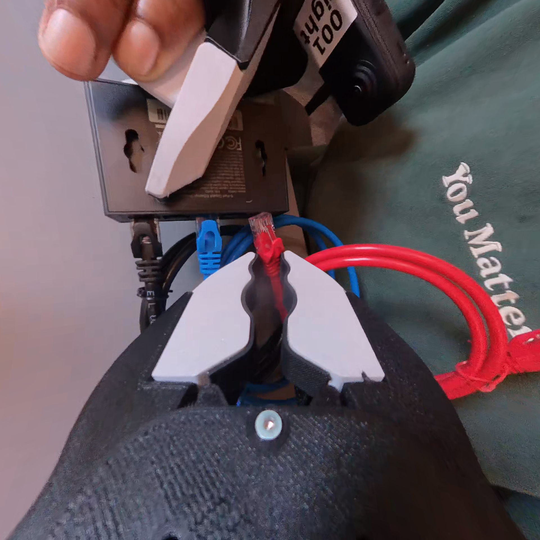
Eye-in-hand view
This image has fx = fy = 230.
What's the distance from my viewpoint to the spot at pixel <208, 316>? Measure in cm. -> 8.3
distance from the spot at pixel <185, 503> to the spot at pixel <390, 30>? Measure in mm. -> 217
